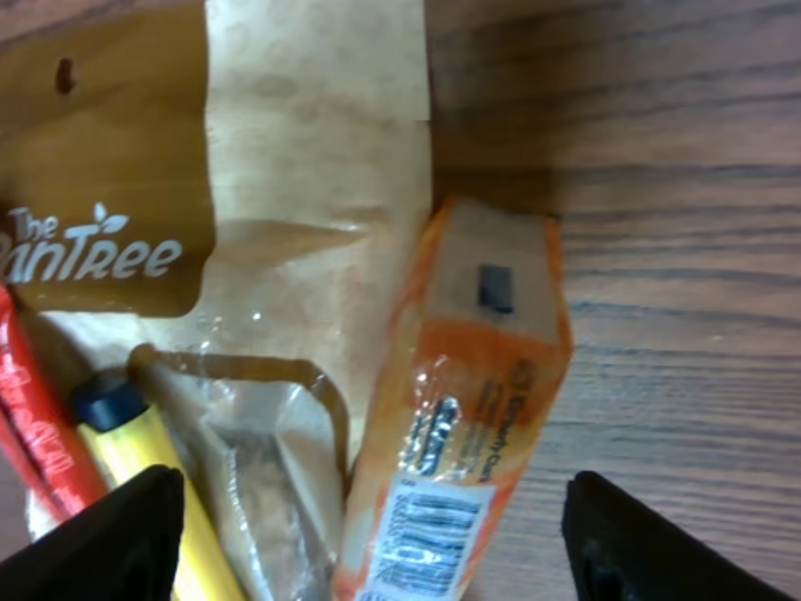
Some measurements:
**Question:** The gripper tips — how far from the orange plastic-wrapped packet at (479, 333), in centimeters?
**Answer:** around 4.1 cm

